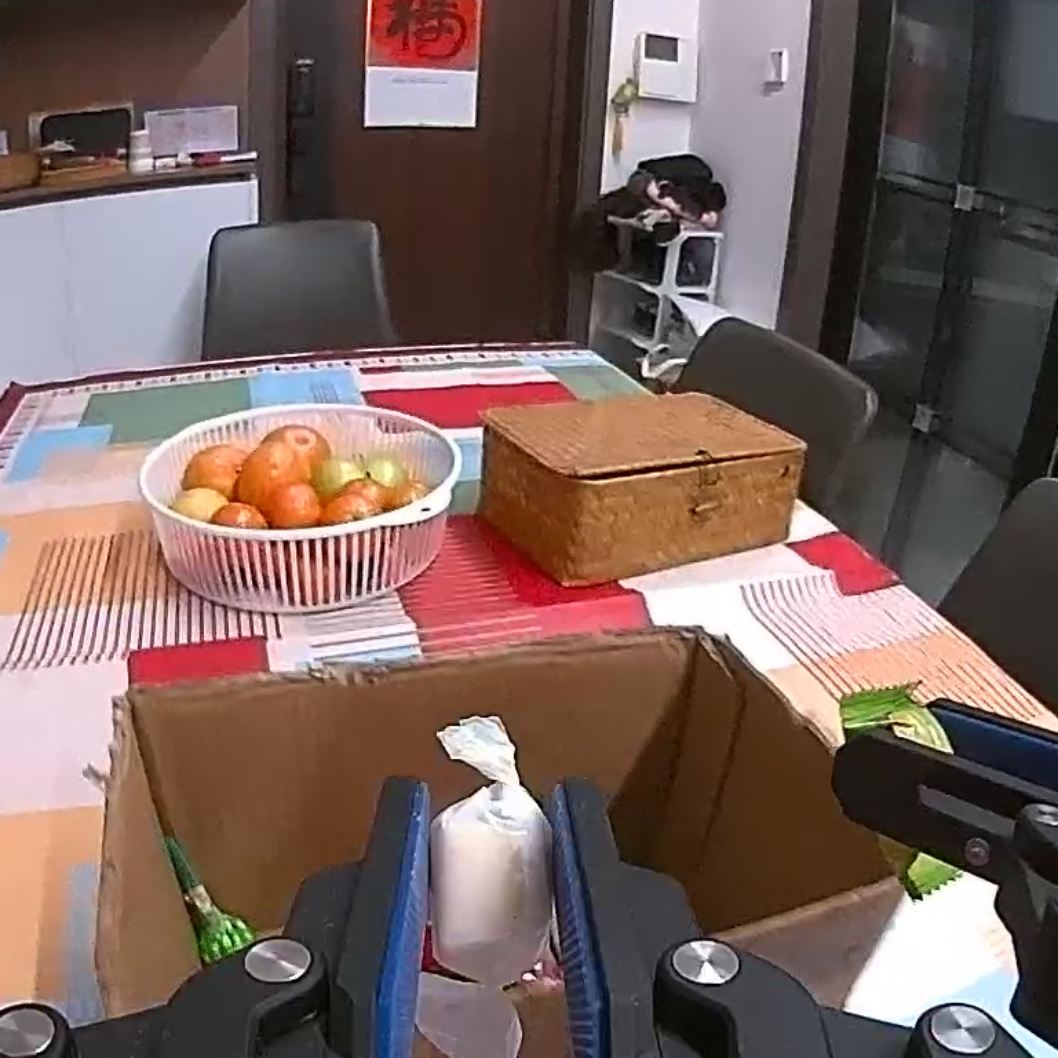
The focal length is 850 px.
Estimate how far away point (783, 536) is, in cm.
73.5
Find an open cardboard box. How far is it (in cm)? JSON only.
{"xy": [289, 756], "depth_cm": 31.1}
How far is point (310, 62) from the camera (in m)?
2.004
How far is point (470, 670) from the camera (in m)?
0.315
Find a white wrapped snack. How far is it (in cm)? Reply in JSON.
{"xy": [492, 872], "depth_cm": 11.8}
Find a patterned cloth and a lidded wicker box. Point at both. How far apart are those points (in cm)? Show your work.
Patterned cloth: pixel (19, 616), depth ≈ 57.5 cm
Lidded wicker box: pixel (639, 481), depth ≈ 62.6 cm
Gap in the image plane ≈ 48.1 cm
Depth gap = 62.6 − 57.5 = 5.1 cm
Total distance = √(gap in the image plane² + depth gap²) = √(48.1² + 5.1²) = 48.4 cm
